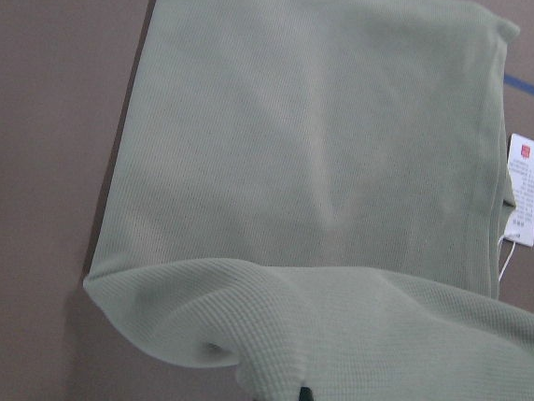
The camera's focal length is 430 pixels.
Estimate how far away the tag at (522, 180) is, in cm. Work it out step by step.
Actual size ≈ 10.2 cm
Edge pixels: (516, 242), (526, 139)
Size in pixels = √((526 − 516)² + (242 − 139)²) = 103 px
Distance = focal length × actual size / size in pixels = 430 × 10.2 / 103 = 42.6 cm
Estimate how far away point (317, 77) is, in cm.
35.6
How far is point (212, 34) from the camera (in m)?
0.333
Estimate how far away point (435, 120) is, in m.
0.387
